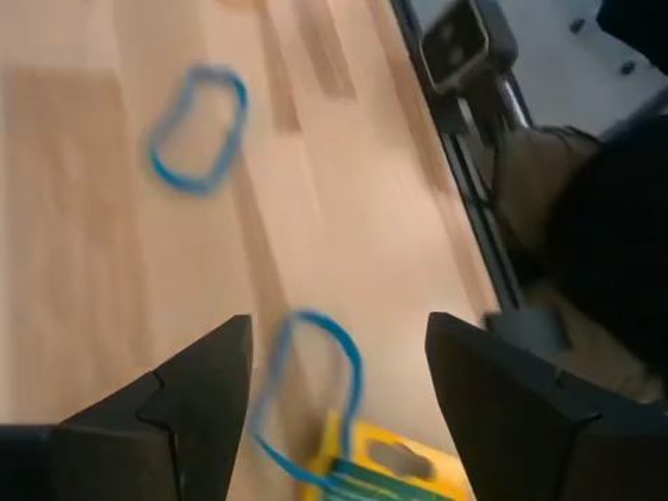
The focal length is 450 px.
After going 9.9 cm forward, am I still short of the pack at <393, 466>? No
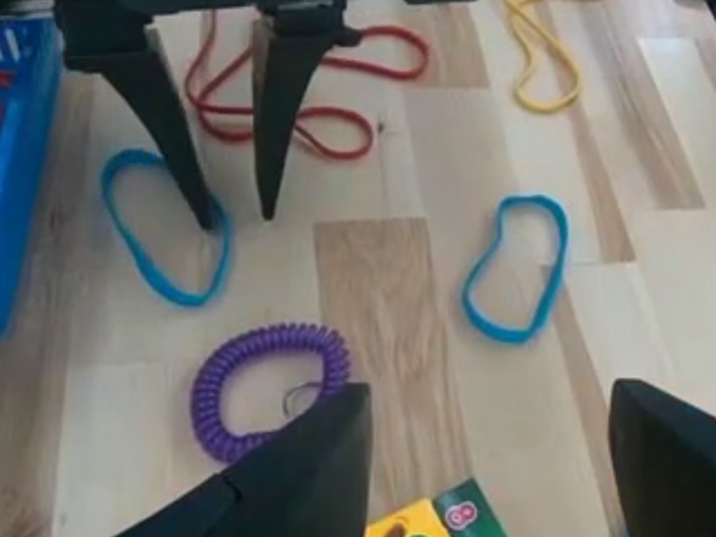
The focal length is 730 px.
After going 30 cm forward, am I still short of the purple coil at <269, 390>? No
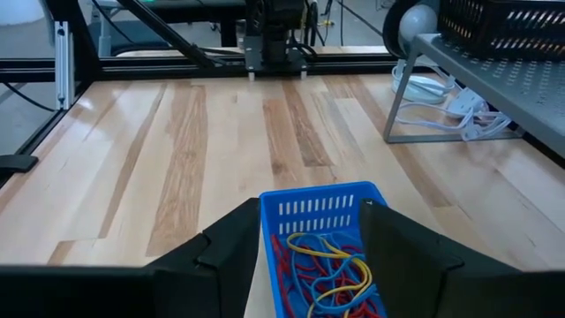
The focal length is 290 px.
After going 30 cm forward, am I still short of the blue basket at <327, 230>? No
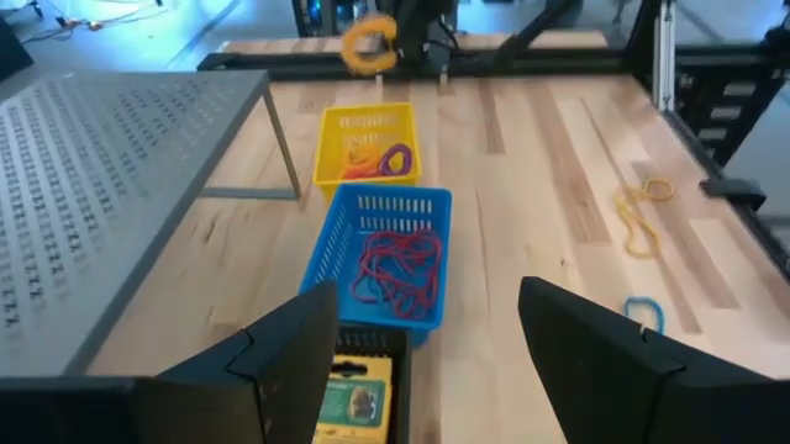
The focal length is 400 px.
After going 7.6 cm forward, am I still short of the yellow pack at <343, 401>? Yes
